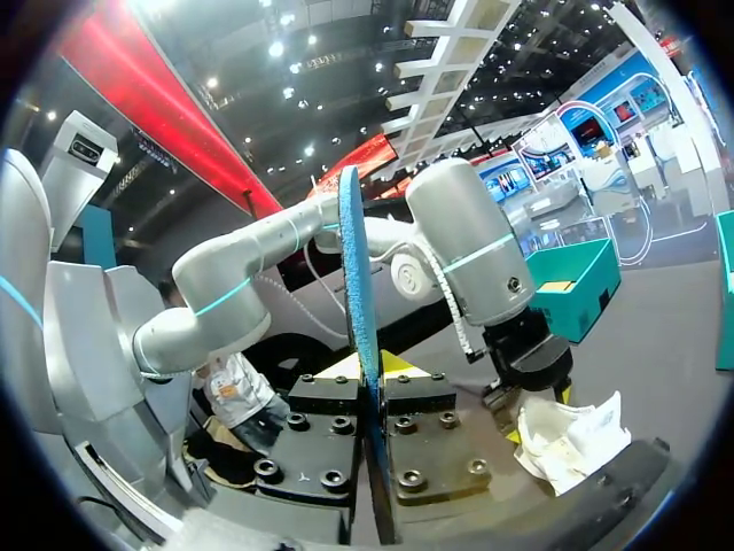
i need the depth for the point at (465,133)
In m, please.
Roughly 6.98 m.
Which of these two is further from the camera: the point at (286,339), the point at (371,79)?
The point at (371,79).
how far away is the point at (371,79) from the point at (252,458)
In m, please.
Roughly 7.17 m.
